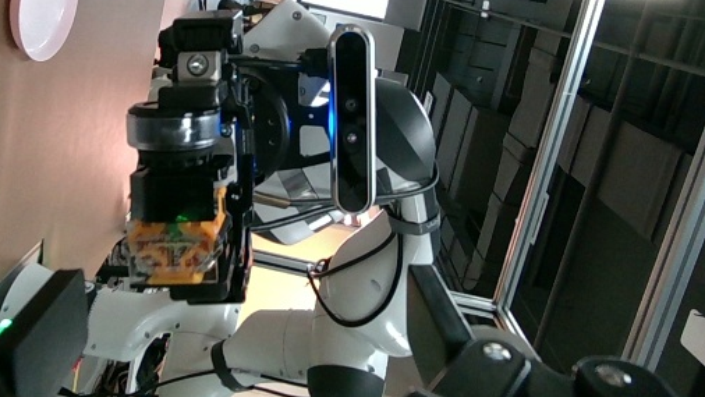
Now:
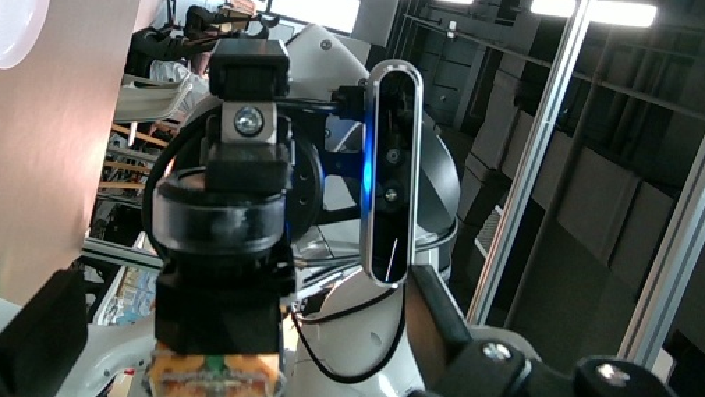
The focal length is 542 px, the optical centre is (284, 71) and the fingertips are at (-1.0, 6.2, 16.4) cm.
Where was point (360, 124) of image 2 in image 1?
[326, 81]
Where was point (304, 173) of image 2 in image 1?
[271, 119]
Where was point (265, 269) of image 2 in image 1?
[207, 164]
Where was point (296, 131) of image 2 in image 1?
[263, 85]
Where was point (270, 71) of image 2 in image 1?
[218, 29]
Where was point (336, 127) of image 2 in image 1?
[309, 85]
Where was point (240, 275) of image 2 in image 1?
[186, 166]
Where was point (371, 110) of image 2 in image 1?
[331, 67]
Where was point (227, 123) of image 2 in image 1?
[182, 66]
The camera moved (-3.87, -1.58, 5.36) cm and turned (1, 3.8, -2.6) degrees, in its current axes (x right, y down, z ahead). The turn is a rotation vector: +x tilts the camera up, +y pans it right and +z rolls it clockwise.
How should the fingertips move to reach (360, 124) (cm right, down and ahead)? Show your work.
Match in image 1: (326, 81)
Lens distortion: small
Corrected for the turn = (326, 81) rotated by (-1, -3.8, 2.6) degrees = (289, 92)
Shift in x = 289 - 360 = -71 px
Pixels from centre = 289 - 284 = 5 px
Depth = (focal length · move right - pixels from centre · move ahead) / shift = (542 · (-3.87) - 5 · 5.36) / (-71) = (-2097.54 - 26.8) / (-71) = -2124.34 / (-71) = 29.9 cm
Right of the camera = (x - centre x) · depth / focal length = (360 - 284) · 29.9 / 542 = 4.2 cm
Down from the camera = (y - centre y) · depth / focal length = (124 - 71) · 29.9 / 542 = 2.9 cm
Offset = (right, down, depth) - fingertips = (4.2, 2.9, 29.9) - (-1.0, 6.2, 16.4) = (5.2, -3.3, 13.5) cm
Between the fingers? no
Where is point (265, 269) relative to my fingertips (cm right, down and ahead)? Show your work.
Match in image 1: (207, 164)
Lens distortion: small
Corrected for the turn = (207, 164) rotated by (-1, -3.8, 2.6) degrees = (165, 170)
Shift in x = 165 - 265 = -100 px
Pixels from centre = 165 - 284 = -119 px
Depth = (focal length · move right - pixels from centre · move ahead) / shift = (542 · (-3.87) - (-119) · 5.36) / (-100) = (-2097.54 - (-637.84)) / (-100) = -1459.7 / (-100) = 14.6 cm
Right of the camera = (x - centre x) · depth / focal length = (265 - 284) · 14.6 / 542 = -0.5 cm
Down from the camera = (y - centre y) · depth / focal length = (269 - 71) · 14.6 / 542 = 5.3 cm
Offset = (right, down, depth) - fingertips = (-0.5, 5.3, 14.6) - (-1.0, 6.2, 16.4) = (0.5, -0.9, -1.8) cm
Between the fingers? yes
